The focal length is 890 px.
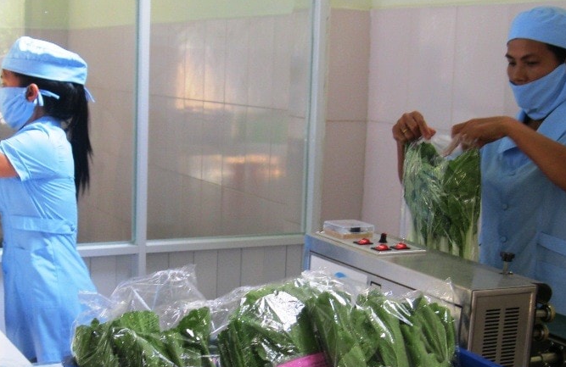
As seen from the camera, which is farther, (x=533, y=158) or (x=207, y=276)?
(x=207, y=276)

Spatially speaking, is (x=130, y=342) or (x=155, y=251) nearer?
(x=130, y=342)

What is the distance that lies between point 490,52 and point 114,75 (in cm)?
154

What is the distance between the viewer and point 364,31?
431 cm

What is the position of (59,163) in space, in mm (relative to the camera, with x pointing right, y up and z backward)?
(-851, 78, -3363)

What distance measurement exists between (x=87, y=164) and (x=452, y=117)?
60.6 inches

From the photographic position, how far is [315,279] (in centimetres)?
158

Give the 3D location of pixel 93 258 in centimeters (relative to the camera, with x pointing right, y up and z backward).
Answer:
(-81, -32, -376)

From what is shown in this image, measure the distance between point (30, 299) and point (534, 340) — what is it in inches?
83.4

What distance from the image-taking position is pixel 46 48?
338 centimetres

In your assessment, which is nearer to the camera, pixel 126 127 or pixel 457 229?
pixel 457 229

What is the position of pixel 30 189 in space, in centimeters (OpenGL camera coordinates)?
(-96, -2, -336)

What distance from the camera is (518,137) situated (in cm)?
274

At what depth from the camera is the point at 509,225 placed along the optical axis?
2.96 meters

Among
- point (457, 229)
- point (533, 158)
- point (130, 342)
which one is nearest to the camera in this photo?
point (130, 342)

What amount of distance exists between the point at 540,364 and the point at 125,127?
2.31 m

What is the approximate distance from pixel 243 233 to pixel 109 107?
35.1 inches

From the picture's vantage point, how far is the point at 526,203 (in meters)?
2.91

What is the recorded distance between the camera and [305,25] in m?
4.21

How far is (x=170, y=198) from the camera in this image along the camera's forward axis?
3.97 metres

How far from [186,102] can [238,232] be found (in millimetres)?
664

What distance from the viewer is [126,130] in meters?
3.80

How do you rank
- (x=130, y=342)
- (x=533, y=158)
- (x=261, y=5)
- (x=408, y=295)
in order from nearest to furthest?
(x=130, y=342) → (x=408, y=295) → (x=533, y=158) → (x=261, y=5)
